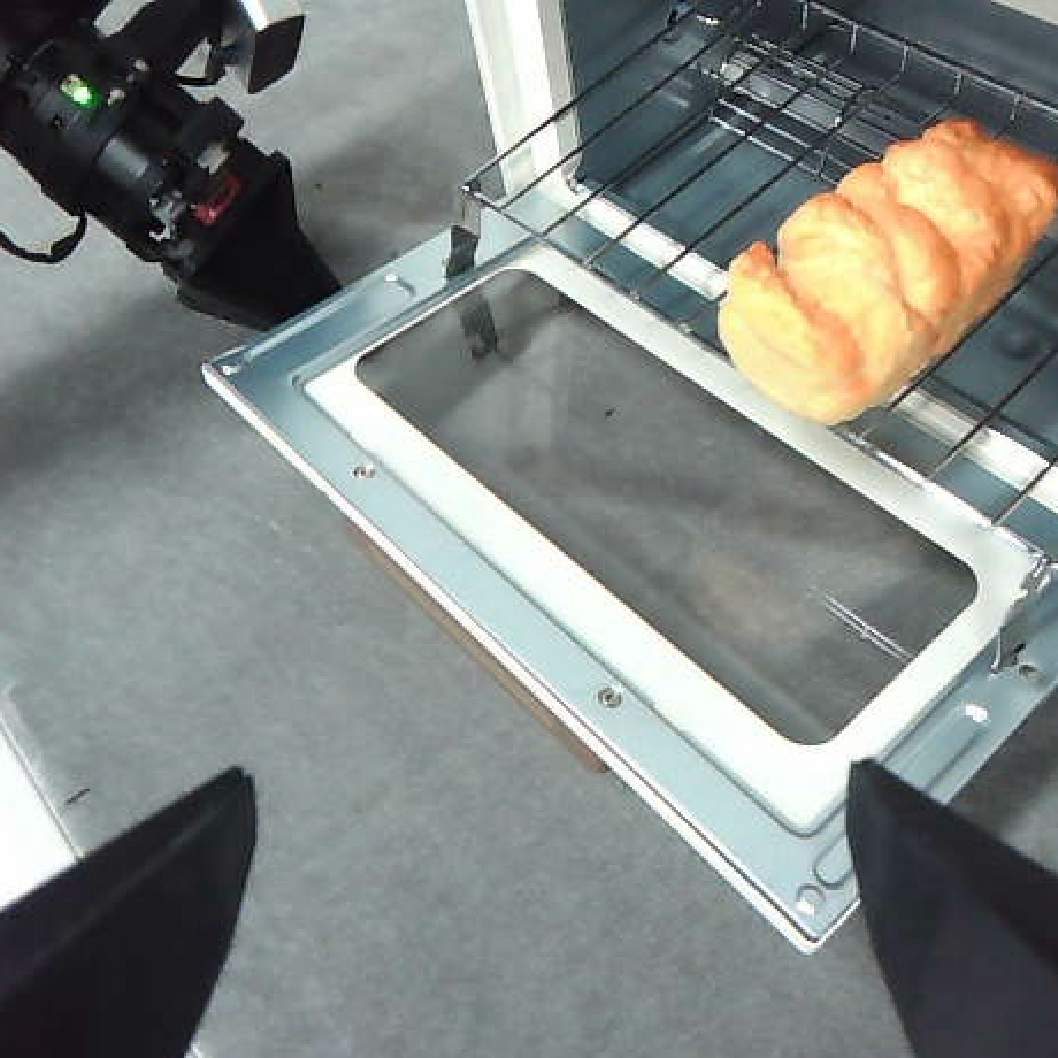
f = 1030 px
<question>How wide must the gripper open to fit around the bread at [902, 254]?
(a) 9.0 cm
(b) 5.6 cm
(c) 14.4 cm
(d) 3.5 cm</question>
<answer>b</answer>
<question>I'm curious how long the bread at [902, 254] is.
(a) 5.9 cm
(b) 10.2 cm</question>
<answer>b</answer>
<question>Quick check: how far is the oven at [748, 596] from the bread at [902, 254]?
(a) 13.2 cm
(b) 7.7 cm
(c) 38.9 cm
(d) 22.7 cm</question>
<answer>a</answer>
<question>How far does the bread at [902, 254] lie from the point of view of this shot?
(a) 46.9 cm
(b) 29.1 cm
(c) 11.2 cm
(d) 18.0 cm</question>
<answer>b</answer>
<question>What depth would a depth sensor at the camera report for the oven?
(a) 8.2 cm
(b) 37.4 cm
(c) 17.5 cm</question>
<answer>b</answer>
